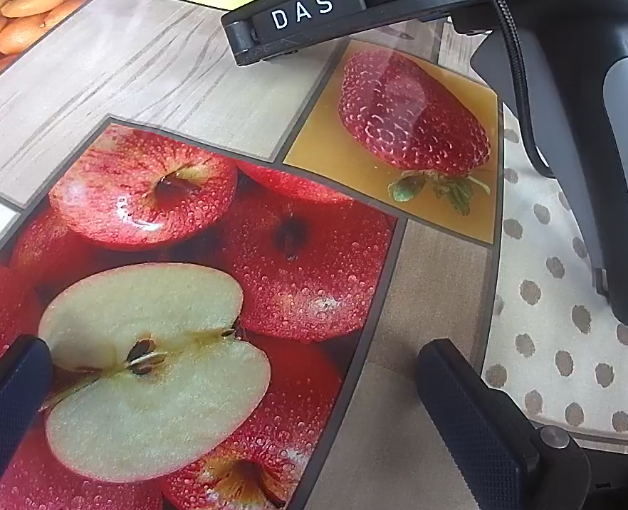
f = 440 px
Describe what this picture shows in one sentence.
A tabletop covering printed with apples, a strawberry and wood-look panels is seen from above, with dark gripper fingers at the lower edges and black equipment reaching in from the upper right.
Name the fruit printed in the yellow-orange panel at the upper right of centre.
It is a red strawberry with green leaves.
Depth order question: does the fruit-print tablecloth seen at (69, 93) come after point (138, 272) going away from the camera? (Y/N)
Y
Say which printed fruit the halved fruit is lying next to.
Whole red apples
